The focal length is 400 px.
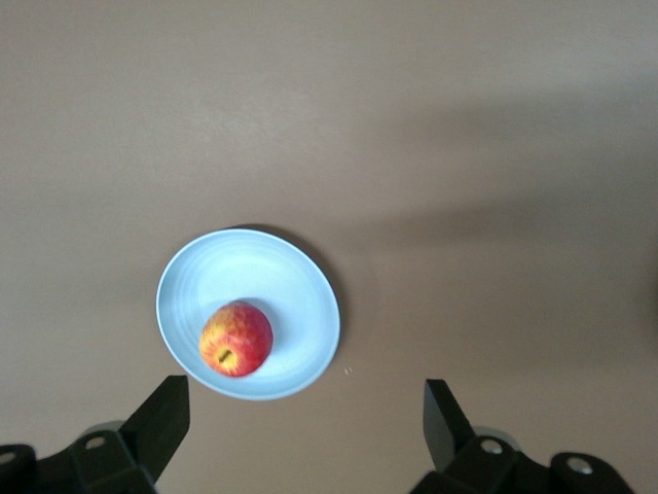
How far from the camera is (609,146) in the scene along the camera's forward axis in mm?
364

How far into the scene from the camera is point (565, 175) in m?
0.375

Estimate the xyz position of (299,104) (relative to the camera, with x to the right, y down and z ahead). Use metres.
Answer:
(-0.031, -0.140, 0.379)

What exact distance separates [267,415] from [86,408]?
242mm

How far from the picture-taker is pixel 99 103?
0.398 meters

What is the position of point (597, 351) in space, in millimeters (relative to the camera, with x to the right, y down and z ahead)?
(285, 107, 424)

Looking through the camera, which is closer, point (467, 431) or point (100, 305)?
point (467, 431)

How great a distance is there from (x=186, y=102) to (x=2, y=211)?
25.4 cm

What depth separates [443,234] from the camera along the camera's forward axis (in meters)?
0.403

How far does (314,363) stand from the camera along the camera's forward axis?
1.444ft

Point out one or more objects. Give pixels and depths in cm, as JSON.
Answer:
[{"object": "apple", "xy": [236, 339], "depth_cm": 38.6}, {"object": "blue plate", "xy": [293, 298], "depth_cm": 43.5}]

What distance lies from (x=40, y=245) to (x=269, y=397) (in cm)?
31.4

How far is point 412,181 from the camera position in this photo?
39.0 centimetres

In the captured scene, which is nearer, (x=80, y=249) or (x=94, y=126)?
(x=94, y=126)

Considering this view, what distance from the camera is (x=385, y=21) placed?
352 mm

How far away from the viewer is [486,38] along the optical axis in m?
0.348

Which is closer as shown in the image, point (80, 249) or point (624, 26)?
point (624, 26)

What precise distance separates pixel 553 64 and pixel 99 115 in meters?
0.436
